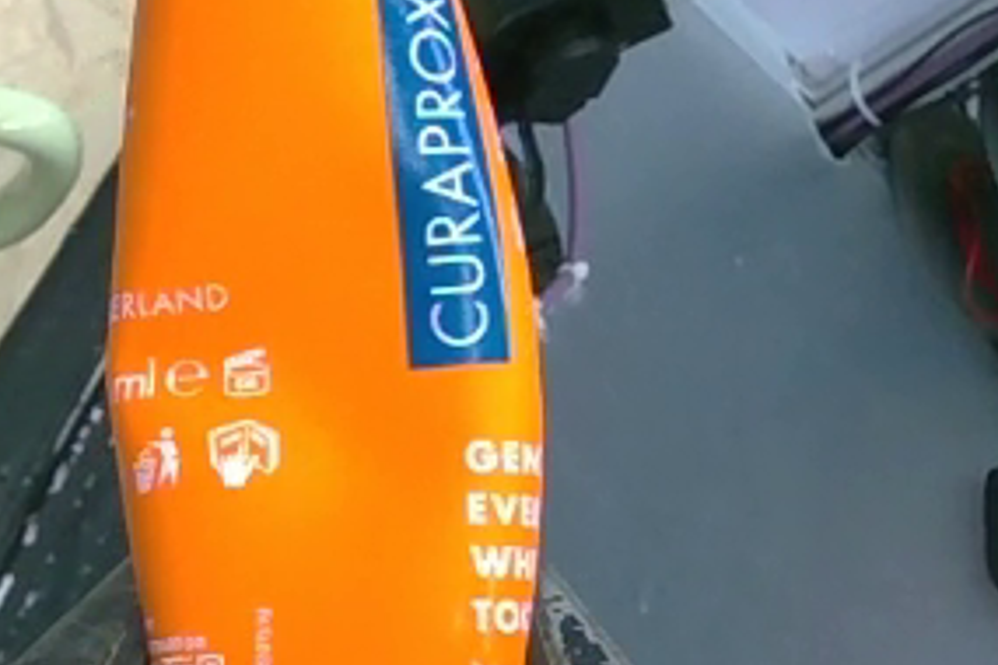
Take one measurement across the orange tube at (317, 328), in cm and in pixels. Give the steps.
Physical size ~ 3.3 cm
Opposite edges: (113, 328), (534, 328)
Apparent size = 534 - 113 = 421 px
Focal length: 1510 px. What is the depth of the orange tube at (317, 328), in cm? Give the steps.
Distance = focal length * physical size / apparent size = 1510 * 3.3 / 421 = 11.8 cm
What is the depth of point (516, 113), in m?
0.523
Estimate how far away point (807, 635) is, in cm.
63.9
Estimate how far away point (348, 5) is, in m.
0.117
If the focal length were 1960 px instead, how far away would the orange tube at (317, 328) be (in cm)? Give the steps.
Distance = focal length * physical size / apparent size = 1960 * 3.3 / 421 = 15.4 cm
